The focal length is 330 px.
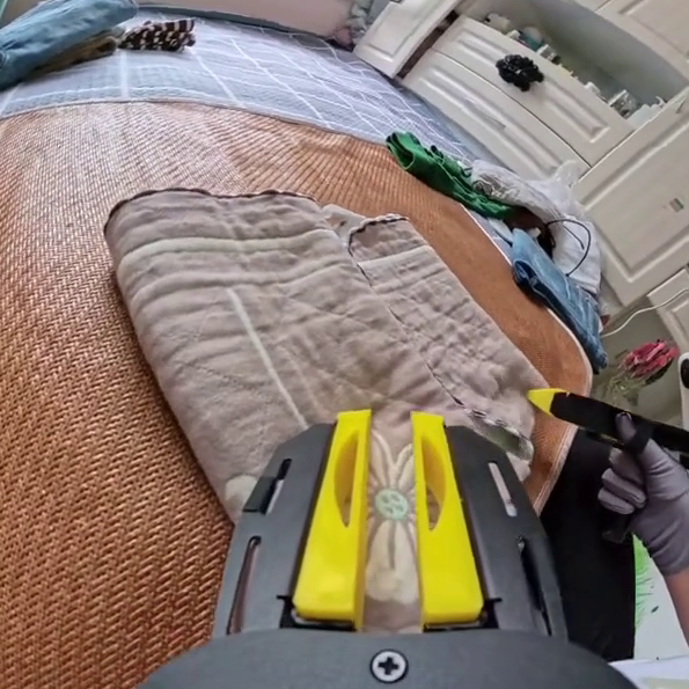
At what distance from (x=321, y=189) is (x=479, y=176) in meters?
0.95

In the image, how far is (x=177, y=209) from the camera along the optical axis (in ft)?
0.86

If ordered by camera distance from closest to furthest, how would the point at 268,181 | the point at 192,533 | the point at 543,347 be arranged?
the point at 192,533
the point at 268,181
the point at 543,347

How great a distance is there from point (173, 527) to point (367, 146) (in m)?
1.01

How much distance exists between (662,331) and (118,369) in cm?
214.1

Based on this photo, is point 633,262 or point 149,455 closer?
point 149,455

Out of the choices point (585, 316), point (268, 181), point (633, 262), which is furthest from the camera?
point (633, 262)

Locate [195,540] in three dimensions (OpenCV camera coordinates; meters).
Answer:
(-0.098, 0.115, 0.169)

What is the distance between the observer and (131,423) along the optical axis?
195 millimetres

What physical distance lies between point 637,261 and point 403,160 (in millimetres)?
1439

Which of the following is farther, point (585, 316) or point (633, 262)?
point (633, 262)

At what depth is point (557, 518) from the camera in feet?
1.24

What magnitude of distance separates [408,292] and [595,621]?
578mm

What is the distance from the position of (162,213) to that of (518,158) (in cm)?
211.6

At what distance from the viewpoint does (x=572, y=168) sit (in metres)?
1.44

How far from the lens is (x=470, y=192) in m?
1.09

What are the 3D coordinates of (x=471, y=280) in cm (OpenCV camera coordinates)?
(26.7, -14.5, 66.8)

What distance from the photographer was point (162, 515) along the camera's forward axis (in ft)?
0.56

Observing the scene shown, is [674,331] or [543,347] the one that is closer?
[543,347]

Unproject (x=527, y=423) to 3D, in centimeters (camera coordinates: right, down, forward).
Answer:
(23.6, 9.5, 36.9)

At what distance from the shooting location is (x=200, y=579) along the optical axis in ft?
0.51

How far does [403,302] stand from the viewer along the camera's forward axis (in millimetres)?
418

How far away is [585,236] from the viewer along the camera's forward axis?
128.8 cm
